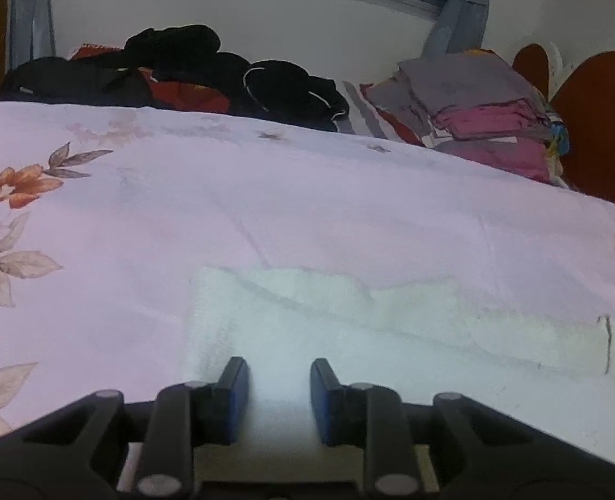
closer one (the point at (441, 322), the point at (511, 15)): the point at (441, 322)
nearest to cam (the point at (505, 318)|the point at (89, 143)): the point at (505, 318)
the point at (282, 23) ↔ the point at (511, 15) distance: 1.105 metres
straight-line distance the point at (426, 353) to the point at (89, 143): 0.280 metres
